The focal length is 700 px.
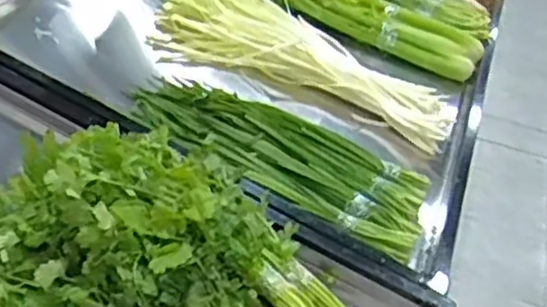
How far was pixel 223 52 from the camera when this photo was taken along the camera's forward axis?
105.2cm

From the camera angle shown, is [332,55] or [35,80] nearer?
[35,80]

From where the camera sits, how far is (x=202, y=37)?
3.430 ft

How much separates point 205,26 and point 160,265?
0.510 m

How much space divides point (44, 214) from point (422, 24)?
808mm

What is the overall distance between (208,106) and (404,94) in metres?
0.326

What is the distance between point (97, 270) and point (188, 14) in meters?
0.541

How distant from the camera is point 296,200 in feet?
2.790

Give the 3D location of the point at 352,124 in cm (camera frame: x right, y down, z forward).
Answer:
(11.9, -4.3, 106.0)

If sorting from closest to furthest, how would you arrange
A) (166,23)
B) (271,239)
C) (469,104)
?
(271,239), (166,23), (469,104)

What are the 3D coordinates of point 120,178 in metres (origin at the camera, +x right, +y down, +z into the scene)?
(-0.141, 0.023, 0.644)

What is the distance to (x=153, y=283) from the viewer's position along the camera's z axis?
0.614 metres

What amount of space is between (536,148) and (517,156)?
0.085 m

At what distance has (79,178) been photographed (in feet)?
2.026

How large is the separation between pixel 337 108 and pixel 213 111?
233 mm

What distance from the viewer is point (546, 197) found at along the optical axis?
2.387 metres

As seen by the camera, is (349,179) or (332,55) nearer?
(349,179)

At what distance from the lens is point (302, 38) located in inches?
42.10

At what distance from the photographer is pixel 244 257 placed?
655mm

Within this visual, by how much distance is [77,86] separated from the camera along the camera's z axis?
904mm

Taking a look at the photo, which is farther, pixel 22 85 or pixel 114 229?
pixel 22 85

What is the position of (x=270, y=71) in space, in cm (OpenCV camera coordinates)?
(-0.4, -12.4, 106.1)

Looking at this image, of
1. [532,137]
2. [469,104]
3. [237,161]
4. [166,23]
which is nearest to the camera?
[237,161]
